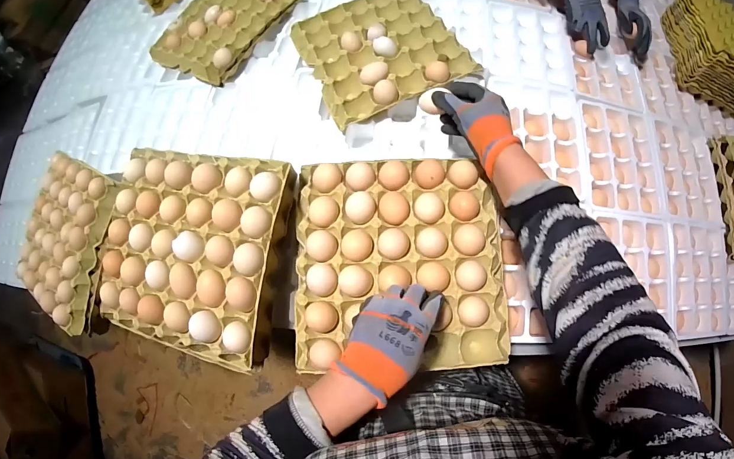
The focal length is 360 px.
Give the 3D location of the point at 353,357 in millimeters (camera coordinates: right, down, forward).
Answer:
(-16, 128, 352)

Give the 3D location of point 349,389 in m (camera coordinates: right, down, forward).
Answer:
(-0.022, 0.154, 0.330)

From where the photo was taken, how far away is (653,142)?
561 mm

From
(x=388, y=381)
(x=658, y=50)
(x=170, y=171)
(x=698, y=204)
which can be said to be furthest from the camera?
(x=658, y=50)

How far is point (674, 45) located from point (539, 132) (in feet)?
1.806

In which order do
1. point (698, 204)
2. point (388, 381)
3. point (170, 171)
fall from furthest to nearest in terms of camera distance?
point (698, 204) > point (170, 171) > point (388, 381)

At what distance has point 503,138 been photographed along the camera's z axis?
15.62 inches

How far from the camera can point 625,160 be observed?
574 millimetres

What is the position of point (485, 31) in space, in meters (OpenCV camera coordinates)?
(0.236, -0.430, 0.663)

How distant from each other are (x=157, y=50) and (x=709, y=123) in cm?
136.3

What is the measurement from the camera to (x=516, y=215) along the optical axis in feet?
1.215

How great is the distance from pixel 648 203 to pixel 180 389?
1.716 meters

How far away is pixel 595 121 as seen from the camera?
2.003ft

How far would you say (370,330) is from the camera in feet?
1.183

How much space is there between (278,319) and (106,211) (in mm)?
370

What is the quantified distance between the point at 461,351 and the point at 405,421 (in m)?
0.129

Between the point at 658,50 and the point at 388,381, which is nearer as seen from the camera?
the point at 388,381

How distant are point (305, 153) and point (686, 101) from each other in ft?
2.937

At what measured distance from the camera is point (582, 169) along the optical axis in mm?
561

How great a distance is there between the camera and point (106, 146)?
683 millimetres

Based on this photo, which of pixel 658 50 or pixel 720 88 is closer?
pixel 720 88

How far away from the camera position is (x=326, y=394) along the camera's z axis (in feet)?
1.094
